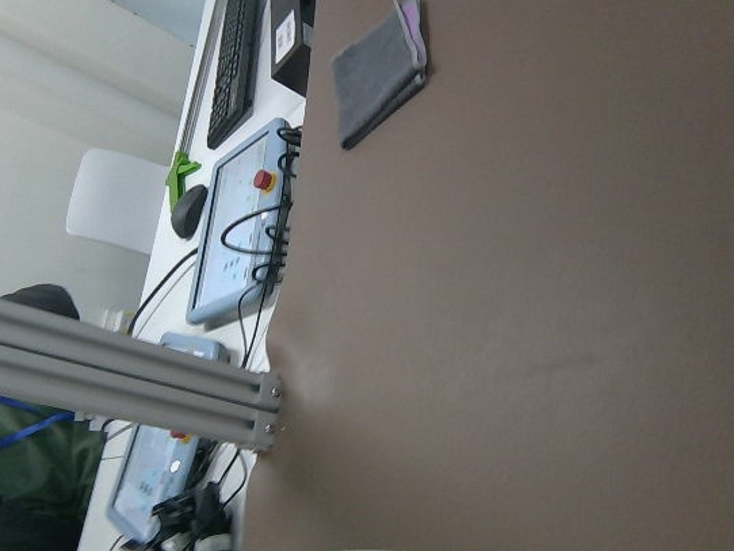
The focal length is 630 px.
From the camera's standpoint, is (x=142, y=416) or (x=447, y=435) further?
(x=142, y=416)

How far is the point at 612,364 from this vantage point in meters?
0.356

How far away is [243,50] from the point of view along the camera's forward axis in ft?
3.839

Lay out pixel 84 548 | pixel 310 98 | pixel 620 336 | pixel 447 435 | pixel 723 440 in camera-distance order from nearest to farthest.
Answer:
pixel 723 440 < pixel 620 336 < pixel 447 435 < pixel 310 98 < pixel 84 548

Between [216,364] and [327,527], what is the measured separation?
0.561 feet

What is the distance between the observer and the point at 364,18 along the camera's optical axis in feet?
2.306

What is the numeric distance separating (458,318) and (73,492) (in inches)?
53.12

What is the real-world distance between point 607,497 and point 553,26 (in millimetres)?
334

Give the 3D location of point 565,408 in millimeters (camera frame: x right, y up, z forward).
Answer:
(114, -77, 369)

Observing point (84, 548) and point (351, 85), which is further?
point (84, 548)

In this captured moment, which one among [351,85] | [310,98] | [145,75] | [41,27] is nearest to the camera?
[351,85]

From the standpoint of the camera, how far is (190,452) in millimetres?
854

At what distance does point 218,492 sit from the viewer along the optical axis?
80.2 cm

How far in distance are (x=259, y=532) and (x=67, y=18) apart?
2.063 metres

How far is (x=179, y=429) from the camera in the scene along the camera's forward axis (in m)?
0.532

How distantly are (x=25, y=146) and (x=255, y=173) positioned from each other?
175.0 cm

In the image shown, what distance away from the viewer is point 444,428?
1.420ft

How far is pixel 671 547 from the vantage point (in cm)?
30.4

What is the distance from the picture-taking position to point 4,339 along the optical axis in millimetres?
441

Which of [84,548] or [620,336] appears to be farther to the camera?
[84,548]

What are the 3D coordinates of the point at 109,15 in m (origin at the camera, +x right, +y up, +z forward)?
(-0.859, 0.866, 2.054)

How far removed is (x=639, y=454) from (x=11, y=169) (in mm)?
2435

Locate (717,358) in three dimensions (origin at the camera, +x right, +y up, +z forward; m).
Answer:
(0.172, -0.041, 0.315)
